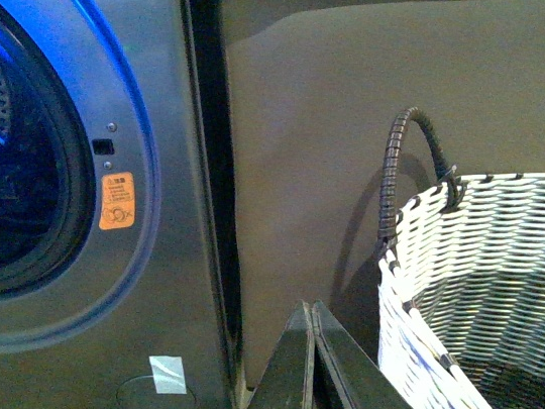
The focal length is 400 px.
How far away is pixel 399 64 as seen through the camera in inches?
13.91

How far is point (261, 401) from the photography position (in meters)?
0.064

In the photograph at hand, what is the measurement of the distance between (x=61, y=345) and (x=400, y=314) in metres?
0.447

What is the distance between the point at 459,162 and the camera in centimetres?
39.5

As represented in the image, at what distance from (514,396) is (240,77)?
0.537m

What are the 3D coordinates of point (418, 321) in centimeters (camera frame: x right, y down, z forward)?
(7.8, 6.2, 21.2)

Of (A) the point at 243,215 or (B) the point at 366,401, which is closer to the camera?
(B) the point at 366,401

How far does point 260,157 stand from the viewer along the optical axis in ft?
1.307

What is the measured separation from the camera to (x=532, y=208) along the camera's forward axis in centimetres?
41.4

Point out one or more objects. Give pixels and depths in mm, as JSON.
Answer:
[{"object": "white wicker basket", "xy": [487, 275], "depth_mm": 453}]

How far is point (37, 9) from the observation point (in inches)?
12.41

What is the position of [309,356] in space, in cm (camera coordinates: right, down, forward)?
(0.7, 2.9, 7.6)

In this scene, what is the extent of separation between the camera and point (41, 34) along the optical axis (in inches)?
12.79

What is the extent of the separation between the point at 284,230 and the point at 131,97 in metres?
0.203

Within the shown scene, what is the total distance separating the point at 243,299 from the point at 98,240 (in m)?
0.184

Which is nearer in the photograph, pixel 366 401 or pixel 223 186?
pixel 366 401

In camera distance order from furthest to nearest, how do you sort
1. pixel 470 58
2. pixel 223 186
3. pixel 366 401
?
pixel 223 186 → pixel 470 58 → pixel 366 401

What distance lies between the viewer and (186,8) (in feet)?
1.073
